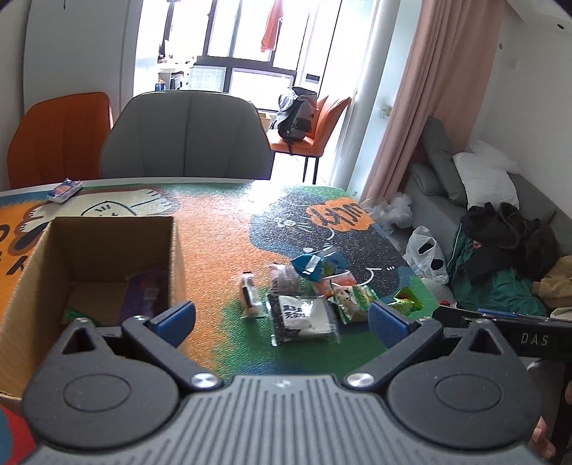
cardboard box pixel: [106, 229]
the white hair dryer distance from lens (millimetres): Not in frame.
